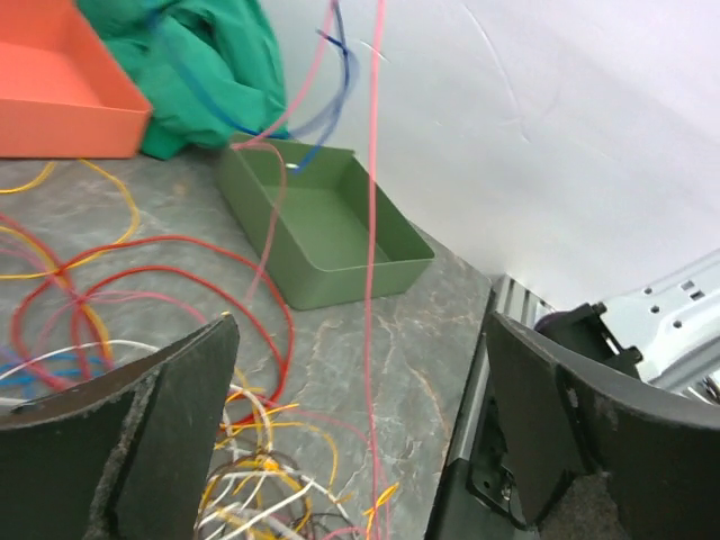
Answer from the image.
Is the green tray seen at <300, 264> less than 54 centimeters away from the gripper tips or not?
yes
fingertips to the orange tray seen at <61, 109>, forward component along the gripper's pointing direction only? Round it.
26 centimeters in the pointing direction.
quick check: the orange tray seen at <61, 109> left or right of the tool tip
Left!
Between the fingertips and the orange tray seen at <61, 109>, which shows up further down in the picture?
In the picture, the fingertips appear further down.
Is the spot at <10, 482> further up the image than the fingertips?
No.
